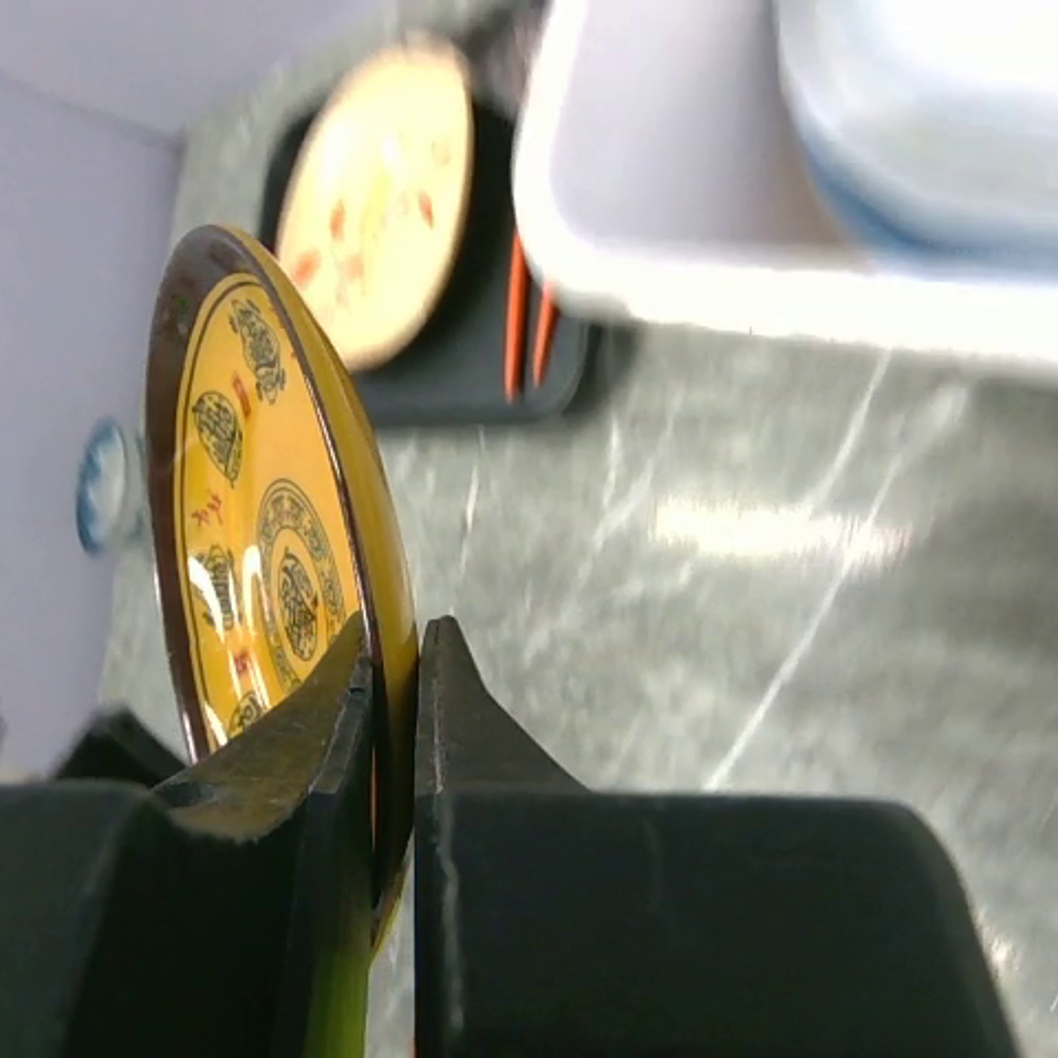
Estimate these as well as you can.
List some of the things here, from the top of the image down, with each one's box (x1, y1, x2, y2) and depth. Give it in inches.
1. beige oval plate: [278, 42, 474, 370]; 22.0 in
2. black tray: [258, 104, 597, 428]; 19.5 in
3. orange chopstick: [505, 234, 529, 403]; 17.7 in
4. orange chopstick: [533, 287, 555, 386]; 17.2 in

